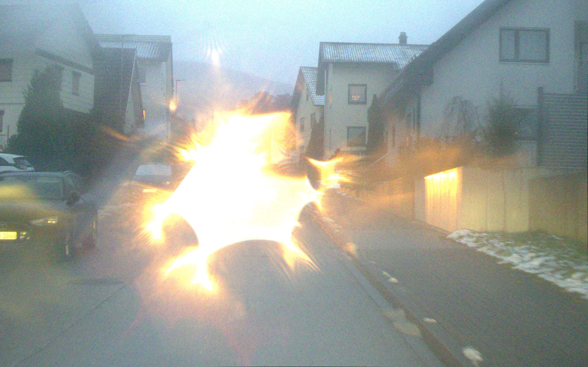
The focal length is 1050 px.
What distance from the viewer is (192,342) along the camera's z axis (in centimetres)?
872

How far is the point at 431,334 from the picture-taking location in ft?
29.9

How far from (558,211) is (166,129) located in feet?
197

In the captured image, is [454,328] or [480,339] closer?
[480,339]

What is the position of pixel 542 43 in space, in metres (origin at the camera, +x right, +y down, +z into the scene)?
(9.11, -4.93, 38.16)

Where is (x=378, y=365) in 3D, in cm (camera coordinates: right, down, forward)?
(66, 140, 798)

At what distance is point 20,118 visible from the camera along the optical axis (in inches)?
1934

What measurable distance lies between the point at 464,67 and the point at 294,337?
97.0ft

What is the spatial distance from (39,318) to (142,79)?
197 feet

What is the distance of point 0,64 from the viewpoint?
49470mm

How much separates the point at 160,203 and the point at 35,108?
6.67 meters

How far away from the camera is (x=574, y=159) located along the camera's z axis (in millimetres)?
20667

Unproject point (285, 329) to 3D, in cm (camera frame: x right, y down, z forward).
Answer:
(-6, 137, 966)

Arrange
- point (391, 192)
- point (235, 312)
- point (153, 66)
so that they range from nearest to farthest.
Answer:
1. point (235, 312)
2. point (391, 192)
3. point (153, 66)

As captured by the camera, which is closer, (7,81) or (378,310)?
(378,310)

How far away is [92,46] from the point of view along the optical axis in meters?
54.2

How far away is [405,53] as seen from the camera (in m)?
70.0

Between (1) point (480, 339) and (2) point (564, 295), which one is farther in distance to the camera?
(2) point (564, 295)

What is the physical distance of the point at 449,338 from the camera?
28.1 feet

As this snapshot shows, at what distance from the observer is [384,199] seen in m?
34.0

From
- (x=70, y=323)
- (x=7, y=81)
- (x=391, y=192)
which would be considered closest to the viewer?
(x=70, y=323)

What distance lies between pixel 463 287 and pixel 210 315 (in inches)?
132

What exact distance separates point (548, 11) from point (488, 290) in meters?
28.0
